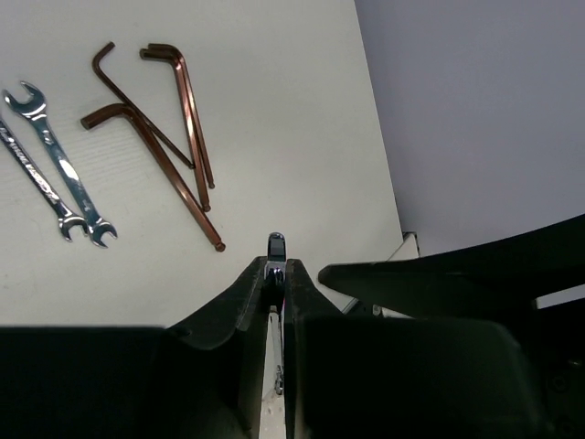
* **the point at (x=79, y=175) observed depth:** 28.4 cm
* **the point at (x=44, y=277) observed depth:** 26.7 cm
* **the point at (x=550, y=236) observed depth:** 13.4 cm
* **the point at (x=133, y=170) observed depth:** 31.7 cm
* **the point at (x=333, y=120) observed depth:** 54.3 cm
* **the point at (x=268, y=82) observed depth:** 44.0 cm
